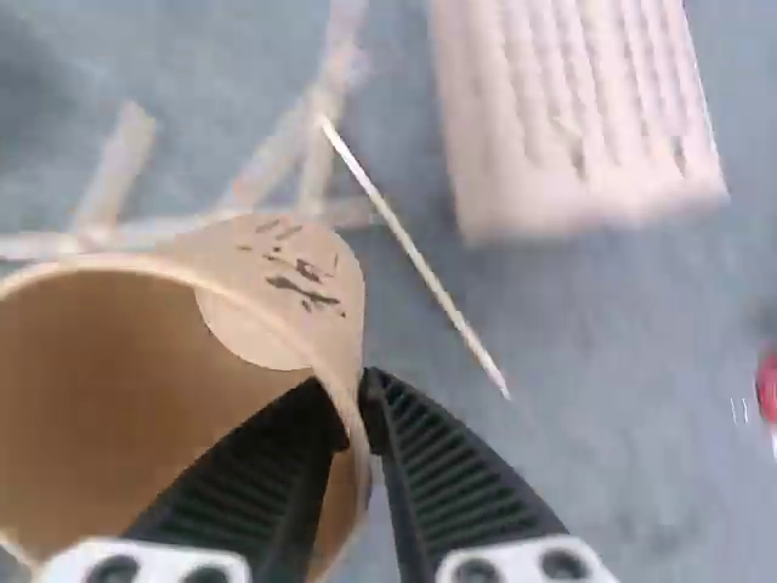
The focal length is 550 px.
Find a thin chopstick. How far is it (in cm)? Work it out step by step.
Position in the image: (413, 260)
Edge pixels: (322, 118), (510, 397)
Span in pixels = √((510 - 322)² + (397 - 118)²) = 336 px
Real span ≈ 19.7 cm
Distance = focal length × real span / span in pixels = 550 × 19.7 / 336 = 32.2 cm
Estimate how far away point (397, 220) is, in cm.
31.7
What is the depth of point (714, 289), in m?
0.382
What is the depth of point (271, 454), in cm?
10.0
